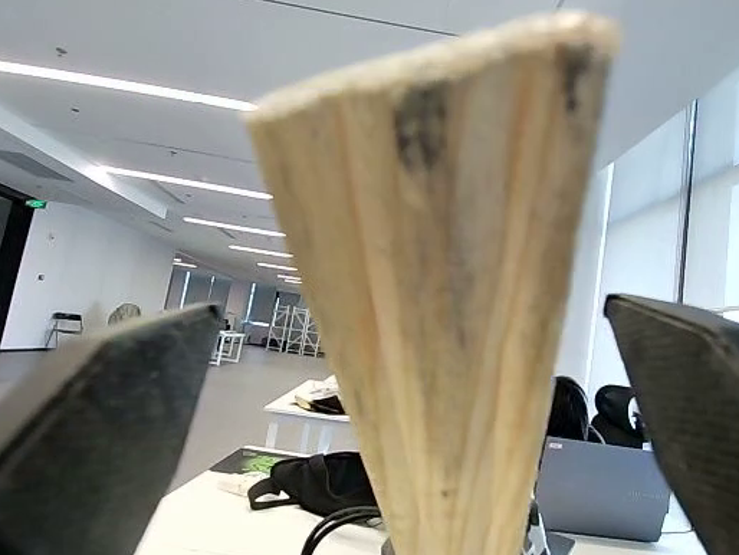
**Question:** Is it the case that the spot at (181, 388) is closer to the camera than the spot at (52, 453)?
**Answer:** No.

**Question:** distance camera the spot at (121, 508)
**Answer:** 66 mm.

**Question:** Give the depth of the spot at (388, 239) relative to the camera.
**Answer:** 50 mm.

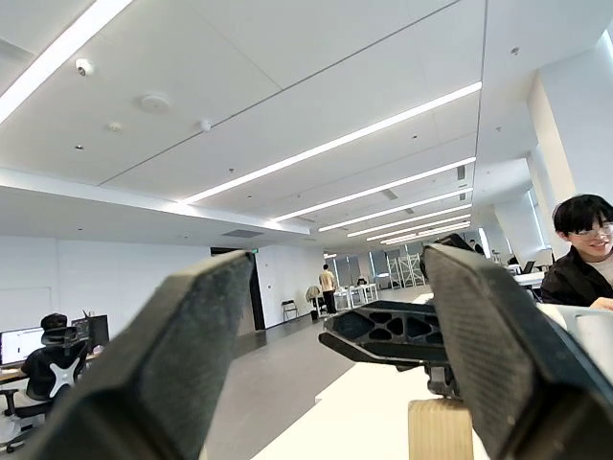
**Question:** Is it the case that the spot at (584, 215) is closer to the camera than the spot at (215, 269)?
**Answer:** No.

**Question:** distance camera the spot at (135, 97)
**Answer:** 1896 mm.

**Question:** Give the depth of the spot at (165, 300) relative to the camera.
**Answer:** 60 mm.

